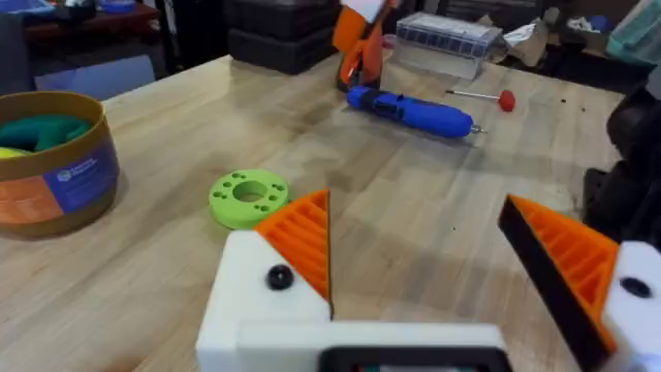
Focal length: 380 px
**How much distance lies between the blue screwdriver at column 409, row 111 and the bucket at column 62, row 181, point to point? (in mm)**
454 millimeters

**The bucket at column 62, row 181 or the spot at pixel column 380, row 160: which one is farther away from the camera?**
The spot at pixel column 380, row 160

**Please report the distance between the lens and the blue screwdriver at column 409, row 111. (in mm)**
582 millimeters

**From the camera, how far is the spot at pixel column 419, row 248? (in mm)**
394 millimeters

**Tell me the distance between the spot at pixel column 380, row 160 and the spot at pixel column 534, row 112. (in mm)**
360 millimeters

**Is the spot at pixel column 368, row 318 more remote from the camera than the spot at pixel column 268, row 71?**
No

